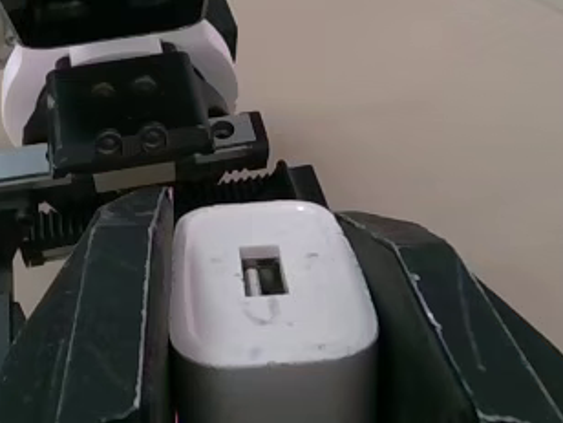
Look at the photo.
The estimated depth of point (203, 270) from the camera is 83 mm.
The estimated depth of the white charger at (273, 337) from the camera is 75 mm.
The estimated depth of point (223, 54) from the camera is 189 mm.
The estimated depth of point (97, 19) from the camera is 143 mm.
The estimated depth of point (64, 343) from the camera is 63 mm.
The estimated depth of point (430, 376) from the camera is 68 mm.
